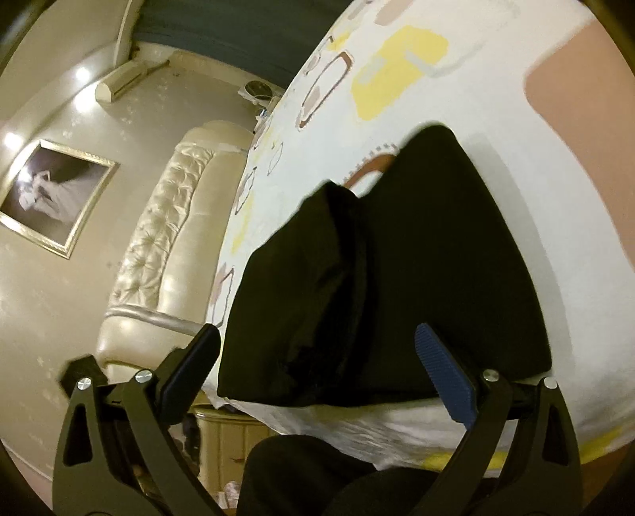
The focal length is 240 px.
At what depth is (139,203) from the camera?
1.367m

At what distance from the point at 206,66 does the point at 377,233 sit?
136.88 inches

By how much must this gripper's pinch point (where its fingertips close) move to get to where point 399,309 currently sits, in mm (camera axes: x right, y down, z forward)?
(45, -6, 2)

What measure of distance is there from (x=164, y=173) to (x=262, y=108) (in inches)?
58.28

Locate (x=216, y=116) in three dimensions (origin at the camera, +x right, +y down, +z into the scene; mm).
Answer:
(-1023, -1411, 2036)

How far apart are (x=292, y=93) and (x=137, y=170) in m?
1.348

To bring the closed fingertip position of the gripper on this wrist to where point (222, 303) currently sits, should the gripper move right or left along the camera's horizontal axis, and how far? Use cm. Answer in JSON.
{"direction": "left", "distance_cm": 33.5}

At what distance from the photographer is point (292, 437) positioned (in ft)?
1.005

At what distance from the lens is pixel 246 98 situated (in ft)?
7.182

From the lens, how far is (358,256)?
0.166m

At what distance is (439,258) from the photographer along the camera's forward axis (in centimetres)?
11.6

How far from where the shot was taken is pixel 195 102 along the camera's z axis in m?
1.995

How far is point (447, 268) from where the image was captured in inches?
4.39

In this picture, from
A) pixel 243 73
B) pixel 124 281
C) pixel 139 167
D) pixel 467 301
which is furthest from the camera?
pixel 243 73

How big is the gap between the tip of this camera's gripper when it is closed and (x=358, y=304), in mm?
35

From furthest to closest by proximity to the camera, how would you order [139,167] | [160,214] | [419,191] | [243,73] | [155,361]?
[243,73]
[139,167]
[160,214]
[155,361]
[419,191]

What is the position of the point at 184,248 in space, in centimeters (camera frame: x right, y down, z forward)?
(-69.3, -3.8, 114.0)

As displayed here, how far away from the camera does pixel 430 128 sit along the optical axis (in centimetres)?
13.1

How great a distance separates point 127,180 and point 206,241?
0.997m

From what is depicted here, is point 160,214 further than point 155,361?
Yes

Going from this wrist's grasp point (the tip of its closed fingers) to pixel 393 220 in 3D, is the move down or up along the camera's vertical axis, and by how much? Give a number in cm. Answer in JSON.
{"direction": "up", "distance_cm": 5.8}

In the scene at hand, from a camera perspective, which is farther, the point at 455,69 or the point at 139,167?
the point at 139,167

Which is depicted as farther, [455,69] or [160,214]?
[160,214]

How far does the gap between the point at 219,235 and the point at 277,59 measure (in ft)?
7.664

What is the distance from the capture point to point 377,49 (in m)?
0.325

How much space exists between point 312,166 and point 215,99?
2.626 metres

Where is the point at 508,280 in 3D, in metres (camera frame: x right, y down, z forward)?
(0.088, 0.012, 0.087)
